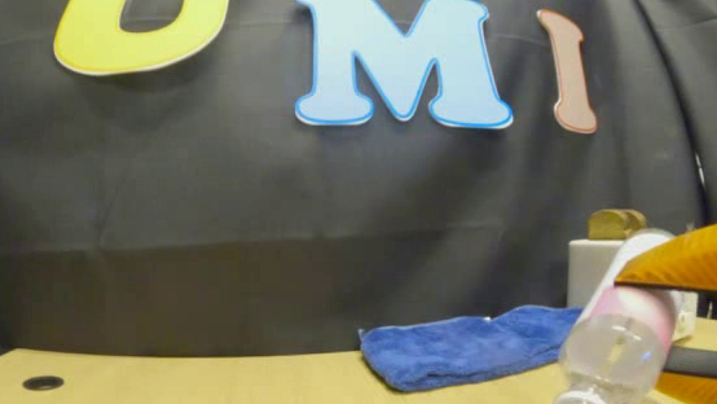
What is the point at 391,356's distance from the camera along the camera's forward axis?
0.49m

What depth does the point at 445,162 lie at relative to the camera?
664 mm

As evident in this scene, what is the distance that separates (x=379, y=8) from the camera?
0.67 m

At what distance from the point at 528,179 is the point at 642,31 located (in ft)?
2.45

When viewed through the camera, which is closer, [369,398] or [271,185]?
[369,398]

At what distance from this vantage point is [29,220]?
48.8 centimetres

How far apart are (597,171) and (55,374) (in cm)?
103.0

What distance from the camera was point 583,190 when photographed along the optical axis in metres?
0.74

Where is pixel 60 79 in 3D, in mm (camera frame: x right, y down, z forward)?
(-475, -242, 517)

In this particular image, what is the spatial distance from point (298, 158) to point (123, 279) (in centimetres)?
33.0

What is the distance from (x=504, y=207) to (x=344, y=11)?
0.47 m

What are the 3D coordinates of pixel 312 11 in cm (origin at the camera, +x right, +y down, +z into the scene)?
(-7.3, -37.3, 63.7)

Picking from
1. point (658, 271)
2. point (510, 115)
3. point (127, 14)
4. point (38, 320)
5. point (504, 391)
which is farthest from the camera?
point (510, 115)

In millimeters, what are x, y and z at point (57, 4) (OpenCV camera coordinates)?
(-532, -431, 521)

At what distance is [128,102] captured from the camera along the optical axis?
21.53 inches

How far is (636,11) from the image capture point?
35.09 inches

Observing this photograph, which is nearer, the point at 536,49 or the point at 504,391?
the point at 504,391

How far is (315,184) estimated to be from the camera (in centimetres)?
60.6

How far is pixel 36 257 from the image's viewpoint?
487 mm

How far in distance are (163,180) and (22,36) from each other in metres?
0.45

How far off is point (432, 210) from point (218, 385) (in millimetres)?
431

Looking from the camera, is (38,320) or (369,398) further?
(38,320)

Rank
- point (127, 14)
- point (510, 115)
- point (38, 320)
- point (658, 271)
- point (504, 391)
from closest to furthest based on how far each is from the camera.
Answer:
point (658, 271) → point (504, 391) → point (38, 320) → point (127, 14) → point (510, 115)
